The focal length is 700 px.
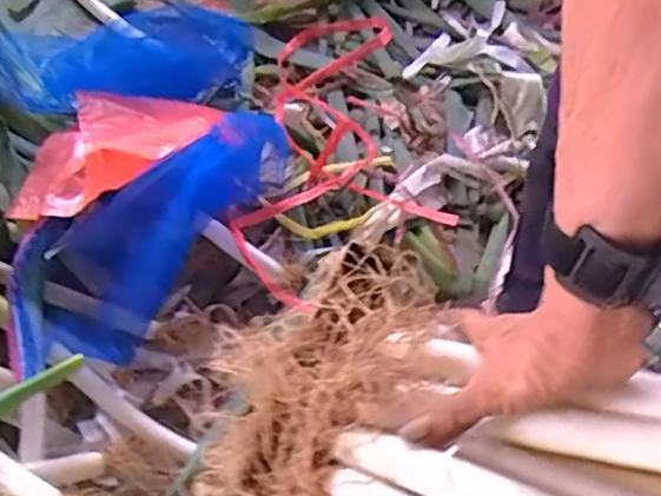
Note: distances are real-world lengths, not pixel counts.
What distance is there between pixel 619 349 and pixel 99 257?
0.61 m

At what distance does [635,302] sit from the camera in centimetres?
35.2

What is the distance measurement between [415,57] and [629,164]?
82.7cm

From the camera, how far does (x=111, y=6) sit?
1256mm

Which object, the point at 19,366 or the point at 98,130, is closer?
the point at 19,366

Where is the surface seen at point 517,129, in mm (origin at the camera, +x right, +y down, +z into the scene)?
(271, -172, 1017)

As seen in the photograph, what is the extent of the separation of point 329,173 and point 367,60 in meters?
0.24

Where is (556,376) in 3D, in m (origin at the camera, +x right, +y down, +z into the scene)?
(0.118, 0.067, 0.369)

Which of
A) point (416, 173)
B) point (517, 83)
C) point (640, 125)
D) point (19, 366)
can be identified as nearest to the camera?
point (640, 125)

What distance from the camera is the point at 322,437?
41.4cm

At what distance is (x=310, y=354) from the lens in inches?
17.45

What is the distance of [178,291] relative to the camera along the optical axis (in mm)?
839

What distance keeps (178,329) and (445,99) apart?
0.52 m

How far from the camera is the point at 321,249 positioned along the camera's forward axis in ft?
2.85

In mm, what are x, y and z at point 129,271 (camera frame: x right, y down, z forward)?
(-237, 28, 819)

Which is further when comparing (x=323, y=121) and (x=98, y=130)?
(x=323, y=121)

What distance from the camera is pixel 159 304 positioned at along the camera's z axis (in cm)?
84.0

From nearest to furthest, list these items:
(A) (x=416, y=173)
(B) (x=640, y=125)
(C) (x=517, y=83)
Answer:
(B) (x=640, y=125)
(A) (x=416, y=173)
(C) (x=517, y=83)

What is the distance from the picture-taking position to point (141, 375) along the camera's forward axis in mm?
789

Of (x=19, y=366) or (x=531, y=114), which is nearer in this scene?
(x=19, y=366)

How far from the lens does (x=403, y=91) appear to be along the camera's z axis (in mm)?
1051

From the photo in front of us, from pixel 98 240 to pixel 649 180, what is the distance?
636 millimetres

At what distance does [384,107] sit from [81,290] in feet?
1.62
